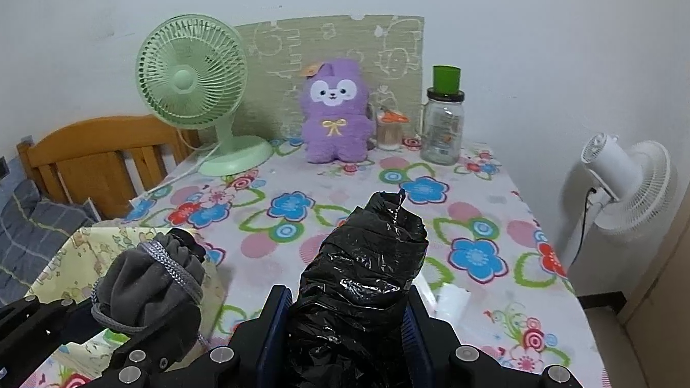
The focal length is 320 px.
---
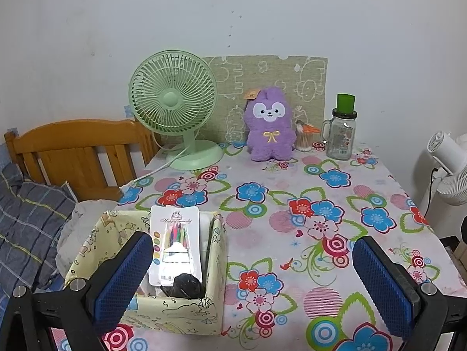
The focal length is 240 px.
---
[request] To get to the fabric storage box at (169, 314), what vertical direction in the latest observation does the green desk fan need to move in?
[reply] Down.
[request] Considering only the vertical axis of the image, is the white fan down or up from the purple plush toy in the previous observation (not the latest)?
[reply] Down.
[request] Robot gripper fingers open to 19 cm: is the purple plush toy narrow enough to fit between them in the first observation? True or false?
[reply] True.
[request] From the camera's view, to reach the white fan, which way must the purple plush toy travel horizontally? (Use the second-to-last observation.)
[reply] Right.
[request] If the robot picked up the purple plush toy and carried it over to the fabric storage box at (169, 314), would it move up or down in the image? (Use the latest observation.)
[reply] Down.
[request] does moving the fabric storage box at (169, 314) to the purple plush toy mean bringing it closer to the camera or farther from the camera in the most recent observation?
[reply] Farther.
